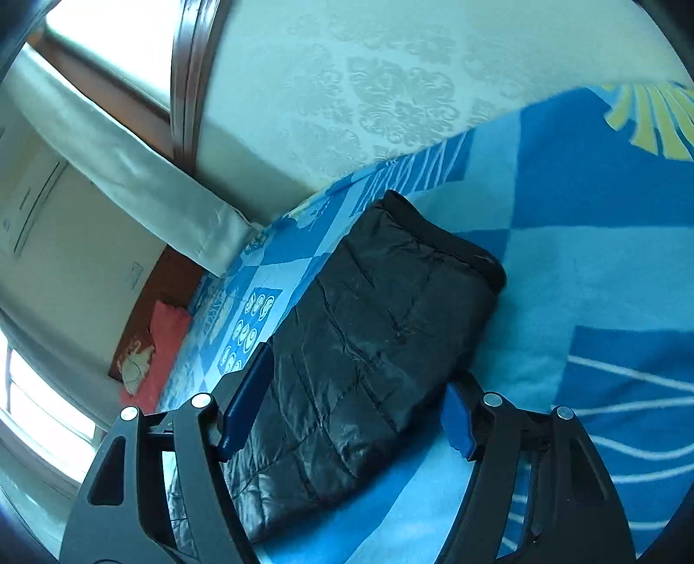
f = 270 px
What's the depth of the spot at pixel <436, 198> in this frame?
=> 17.0 centimetres
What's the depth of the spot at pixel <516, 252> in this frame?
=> 10.2 centimetres
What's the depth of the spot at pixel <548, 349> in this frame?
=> 7.2 centimetres
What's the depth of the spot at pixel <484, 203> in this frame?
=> 13.1 centimetres
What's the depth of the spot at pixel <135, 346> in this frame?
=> 113.8 centimetres
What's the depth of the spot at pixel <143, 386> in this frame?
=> 102.0 centimetres
